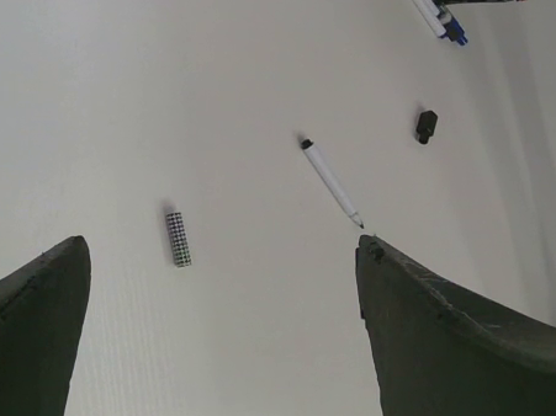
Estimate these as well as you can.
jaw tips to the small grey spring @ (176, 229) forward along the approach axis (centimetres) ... 11
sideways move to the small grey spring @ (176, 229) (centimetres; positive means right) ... -3
